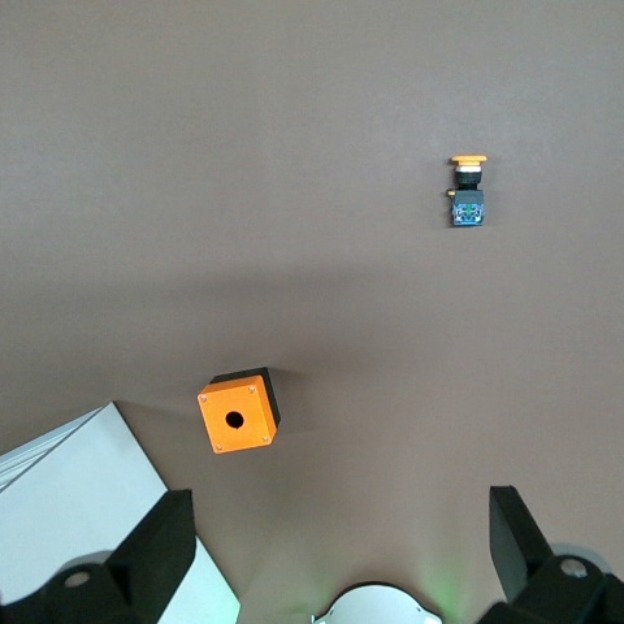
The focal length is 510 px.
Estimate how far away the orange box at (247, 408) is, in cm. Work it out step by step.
Physical span ≈ 8.5 cm
Edges: (204, 420), (275, 402)
Span in the image = √((275 − 204)² + (420 − 402)²) = 73 px
Depth = focal length × physical span ÷ span in the image = 510 × 8.5 ÷ 73 = 59.4 cm
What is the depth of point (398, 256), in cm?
60.9
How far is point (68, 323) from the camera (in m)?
0.634
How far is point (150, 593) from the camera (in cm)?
12.1
